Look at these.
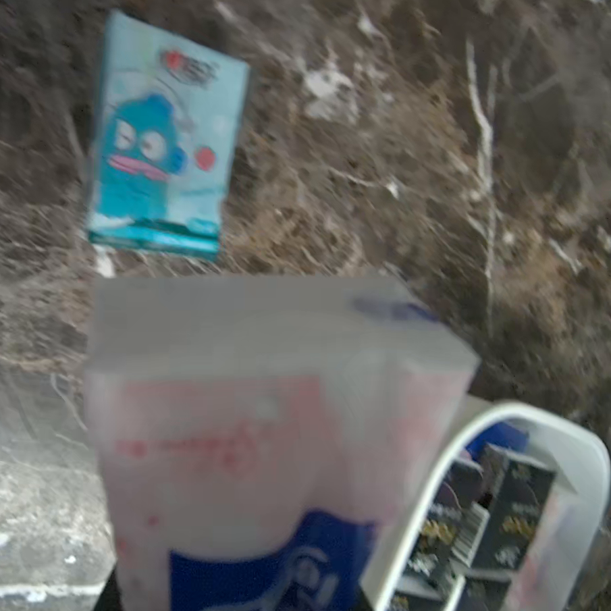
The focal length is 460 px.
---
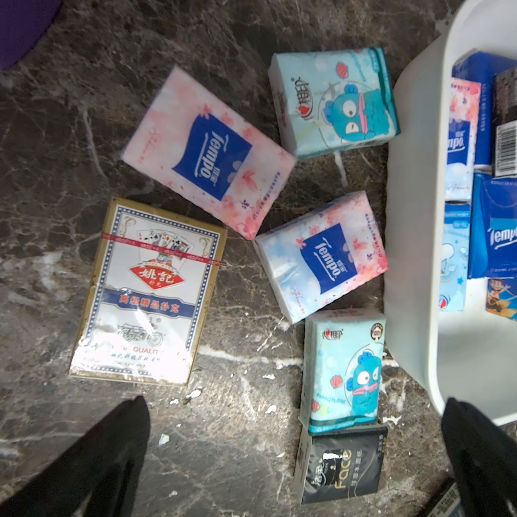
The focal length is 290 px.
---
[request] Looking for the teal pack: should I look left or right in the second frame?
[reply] right
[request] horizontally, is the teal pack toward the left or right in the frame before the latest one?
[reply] left
